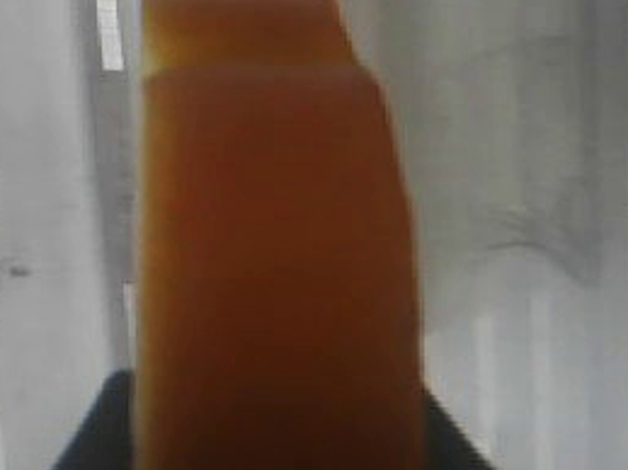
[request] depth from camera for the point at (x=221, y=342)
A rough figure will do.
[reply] Somewhere near 3 inches.
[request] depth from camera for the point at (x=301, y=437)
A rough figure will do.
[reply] Somewhere near 3 inches.
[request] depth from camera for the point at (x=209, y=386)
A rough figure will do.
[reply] Somewhere near 3 inches.
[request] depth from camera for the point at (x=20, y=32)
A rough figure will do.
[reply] Somewhere near 10 inches.
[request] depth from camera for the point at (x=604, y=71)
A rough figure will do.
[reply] Somewhere near 9 inches.
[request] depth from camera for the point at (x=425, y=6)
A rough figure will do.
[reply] Somewhere near 9 inches.
